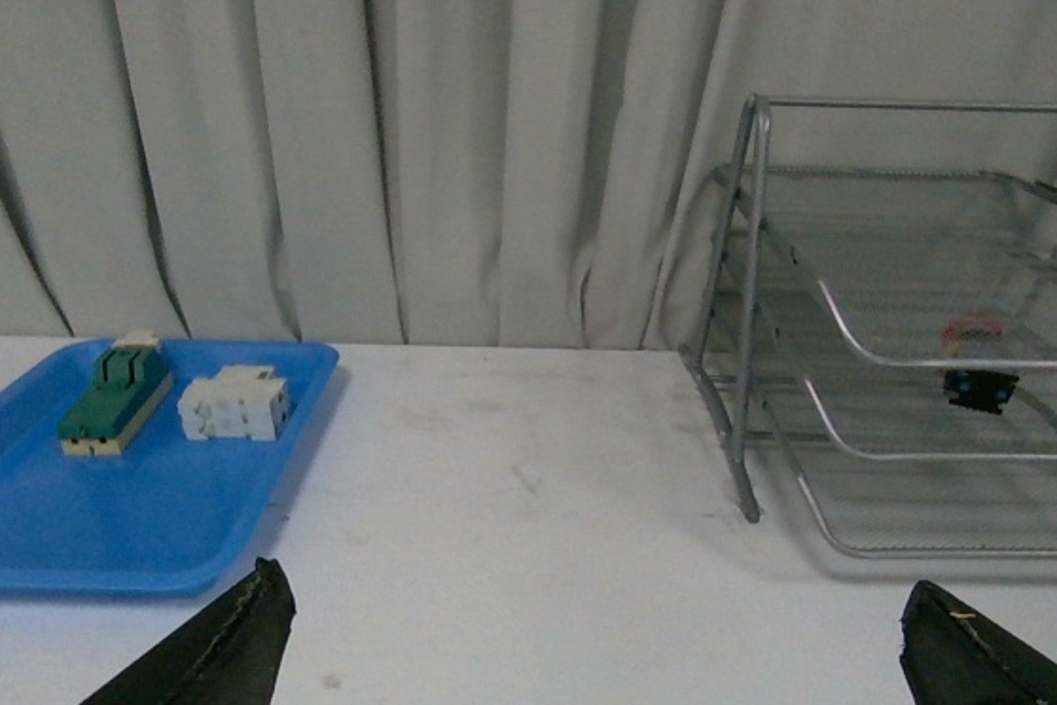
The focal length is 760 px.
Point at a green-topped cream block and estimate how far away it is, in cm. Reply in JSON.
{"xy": [116, 398], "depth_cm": 59.8}
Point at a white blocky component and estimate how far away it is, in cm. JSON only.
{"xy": [235, 406], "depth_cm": 58.5}
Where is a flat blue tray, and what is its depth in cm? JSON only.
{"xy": [84, 470], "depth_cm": 57.3}
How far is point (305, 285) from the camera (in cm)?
71.3
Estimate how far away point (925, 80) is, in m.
0.61
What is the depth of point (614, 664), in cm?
42.4
